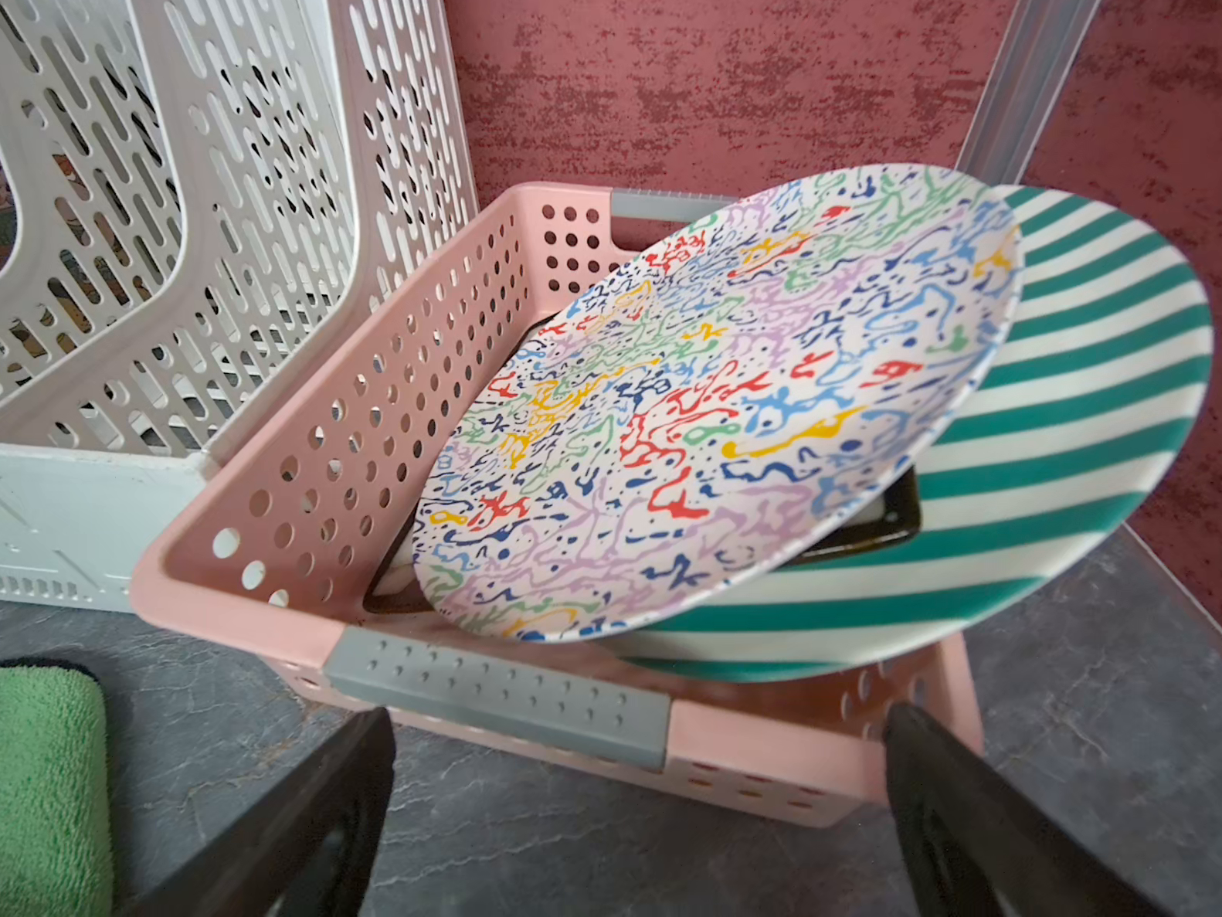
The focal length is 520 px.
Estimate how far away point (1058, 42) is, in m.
0.331
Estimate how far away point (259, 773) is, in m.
0.179
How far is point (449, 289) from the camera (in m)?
0.274
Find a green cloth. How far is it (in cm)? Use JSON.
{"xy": [18, 818], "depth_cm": 15.4}
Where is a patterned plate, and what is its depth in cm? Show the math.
Pixel: (749, 378)
Edges: (434, 605), (1002, 202)
Span in the image = sqrt((1002 - 434)^2 + (605 - 202)^2) = 696 px
Physical span ≈ 22.8 cm
Distance = focal length * physical span / span in the image = 520 * 22.8 / 696 = 17.0 cm
